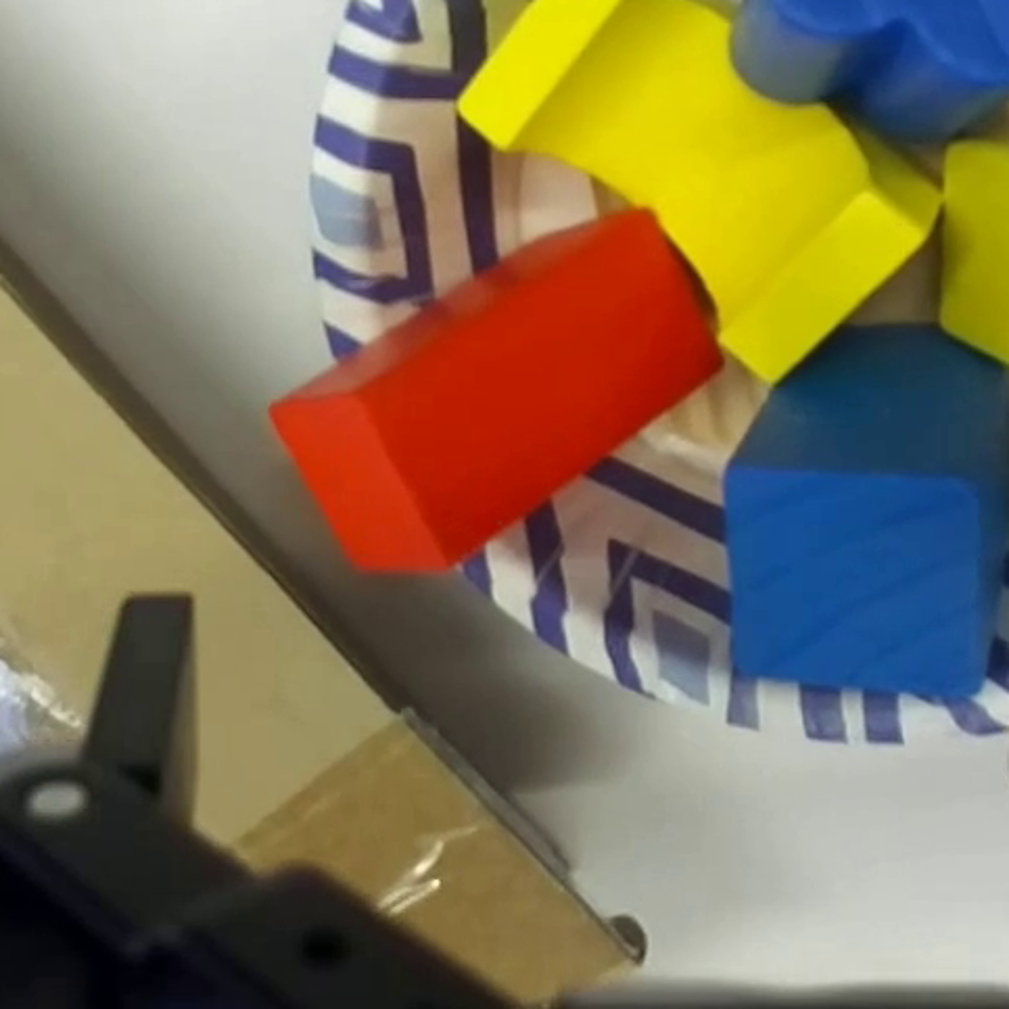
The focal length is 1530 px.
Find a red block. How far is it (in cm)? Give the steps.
Location: (443, 429)
Edges: (322, 510), (691, 276)
Apparent size = √((691 − 322)² + (510 − 276)²) = 437 px
Actual size ≈ 6.4 cm
Distance = focal length × actual size ÷ apparent size = 1530 × 6.4 ÷ 437 = 22.4 cm
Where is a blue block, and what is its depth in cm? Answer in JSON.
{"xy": [872, 471], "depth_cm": 18.0}
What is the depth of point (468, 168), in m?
0.243
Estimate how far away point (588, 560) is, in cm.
24.5
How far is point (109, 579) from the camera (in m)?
0.252
